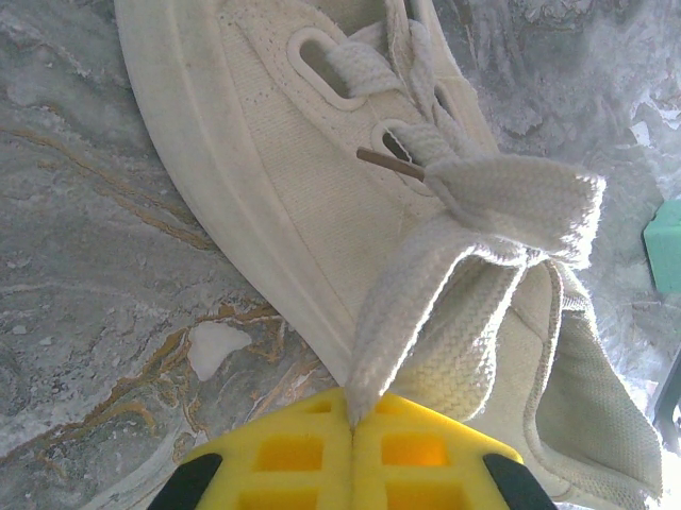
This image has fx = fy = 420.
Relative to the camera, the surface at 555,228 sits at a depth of 3.3 inches.
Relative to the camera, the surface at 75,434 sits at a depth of 4.7 inches.
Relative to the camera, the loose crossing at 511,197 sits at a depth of 3.3 inches.
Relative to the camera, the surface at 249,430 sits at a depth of 2.8 inches.
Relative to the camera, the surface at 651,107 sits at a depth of 13.5 inches.
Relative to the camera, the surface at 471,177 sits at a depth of 3.3 inches.
